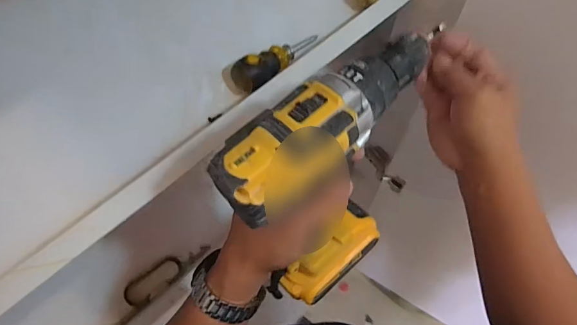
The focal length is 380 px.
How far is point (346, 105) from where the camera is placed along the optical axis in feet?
0.832

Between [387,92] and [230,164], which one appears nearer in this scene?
[230,164]

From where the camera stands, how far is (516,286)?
1.108 ft

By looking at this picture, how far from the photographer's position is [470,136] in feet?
1.095

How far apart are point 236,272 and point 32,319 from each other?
37.1 cm

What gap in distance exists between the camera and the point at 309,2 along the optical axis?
0.421 meters

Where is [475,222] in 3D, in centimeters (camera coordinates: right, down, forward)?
(18.2, 5.8, 36.5)

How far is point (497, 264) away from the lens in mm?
354

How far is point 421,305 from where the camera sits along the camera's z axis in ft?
4.287

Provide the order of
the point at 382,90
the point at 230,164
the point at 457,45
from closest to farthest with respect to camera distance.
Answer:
the point at 230,164, the point at 382,90, the point at 457,45

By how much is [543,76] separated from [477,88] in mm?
448

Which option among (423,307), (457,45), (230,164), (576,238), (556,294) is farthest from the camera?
(423,307)

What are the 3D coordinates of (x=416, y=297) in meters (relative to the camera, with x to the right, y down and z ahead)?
(0.444, 0.471, 1.312)

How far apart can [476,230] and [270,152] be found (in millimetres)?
242

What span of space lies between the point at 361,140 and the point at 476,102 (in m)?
0.126

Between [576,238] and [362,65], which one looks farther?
[576,238]

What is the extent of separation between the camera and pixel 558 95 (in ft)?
2.140

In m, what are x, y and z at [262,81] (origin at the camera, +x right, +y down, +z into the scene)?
(-0.024, -0.076, 0.356)

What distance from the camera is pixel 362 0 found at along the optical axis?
41.2 cm

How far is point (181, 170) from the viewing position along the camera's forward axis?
1.052ft

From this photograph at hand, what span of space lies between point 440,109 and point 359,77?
146 millimetres

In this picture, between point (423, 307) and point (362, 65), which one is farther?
point (423, 307)

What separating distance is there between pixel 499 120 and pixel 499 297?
167mm
